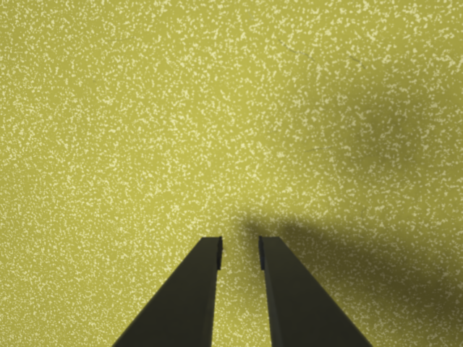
left-right and up-down from the gripper axis to pixel (72, 291) (millimetres): left by 107 / down by 71
lateral gap from the gripper to pixel (82, 156) (millimetres): left by 89
pixel (341, 152) left or right of hand: right
tool tip to pixel (72, 291) along axis (millimetres): 54
pixel (341, 152) up/down offset (gripper frame) (millimetres): up by 30
pixel (82, 156) approach depth from the fingertips (millimetres): 57
